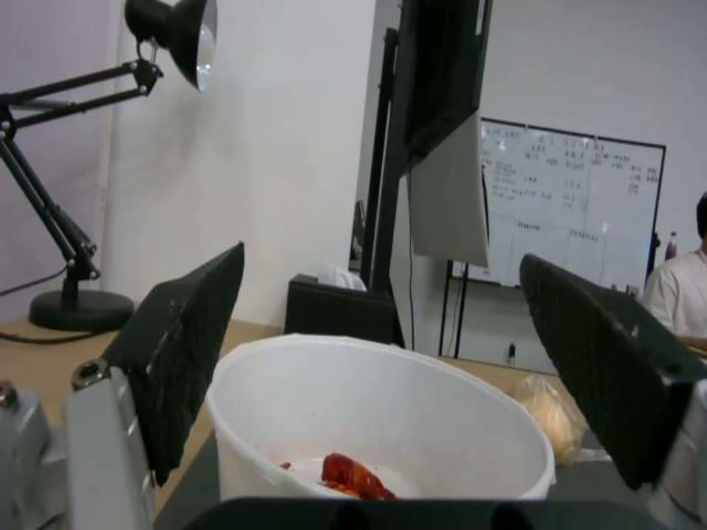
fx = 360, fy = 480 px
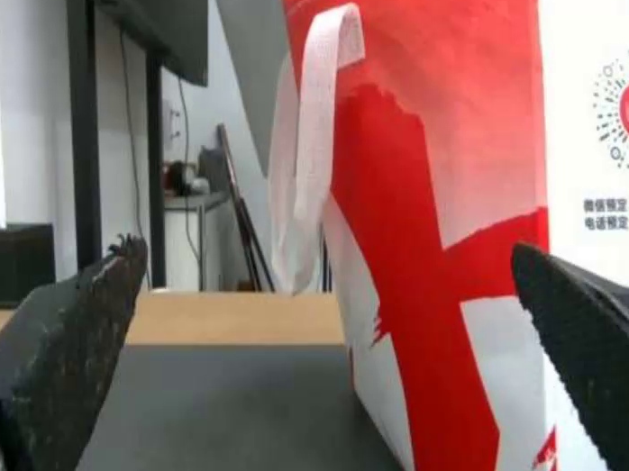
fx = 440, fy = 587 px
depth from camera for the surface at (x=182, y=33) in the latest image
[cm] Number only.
127
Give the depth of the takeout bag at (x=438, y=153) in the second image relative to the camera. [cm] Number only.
23
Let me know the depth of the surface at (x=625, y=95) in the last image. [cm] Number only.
21
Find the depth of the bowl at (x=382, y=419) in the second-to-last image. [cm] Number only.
34
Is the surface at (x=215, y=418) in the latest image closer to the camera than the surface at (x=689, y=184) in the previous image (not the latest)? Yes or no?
Yes.
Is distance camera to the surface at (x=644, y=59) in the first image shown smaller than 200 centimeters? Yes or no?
No.
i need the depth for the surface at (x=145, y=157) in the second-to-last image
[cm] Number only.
76
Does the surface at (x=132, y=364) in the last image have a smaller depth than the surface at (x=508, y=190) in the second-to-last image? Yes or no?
Yes.
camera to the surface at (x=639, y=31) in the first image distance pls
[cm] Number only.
275
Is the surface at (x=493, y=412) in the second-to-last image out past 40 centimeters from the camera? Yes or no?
No.
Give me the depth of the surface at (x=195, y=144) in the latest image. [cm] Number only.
294
